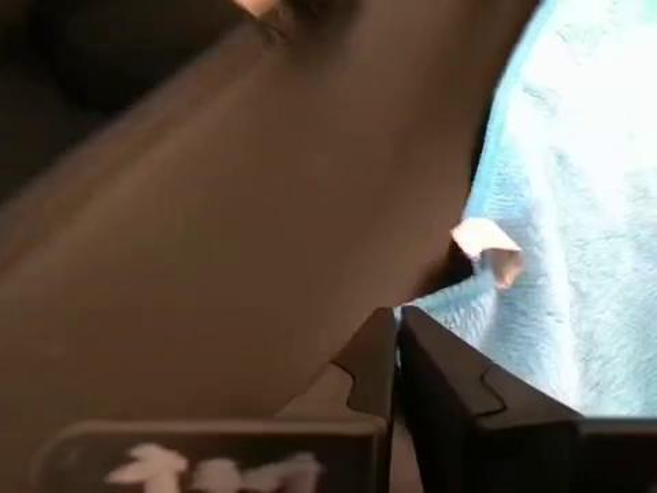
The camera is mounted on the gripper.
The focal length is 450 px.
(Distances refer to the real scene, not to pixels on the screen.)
**Between pixel (518,389) and pixel (163,134), what's the distance? Roughly is fine.**
Around 140 millimetres, point to point.

**I want to know how far pixel (323,259) is from the camera. Roughly is fine.**
Roughly 142 millimetres from the viewpoint.

**Tell me the distance between the camera and pixel (163,134). Roughly is fine.**
About 157 millimetres.

**depth check: pixel (605,80) vs pixel (600,249), which is farther**
Pixel (605,80) is farther.

**depth of pixel (184,388)
Roughly is fine.**
120 millimetres.

**I'm wondering how far pixel (184,388) is from pixel (605,80). Roughly is fine.**
Best guess: 220 millimetres.

**Is pixel (579,136) nearer the camera than pixel (518,389), or is it the reverse?**
Pixel (518,389).

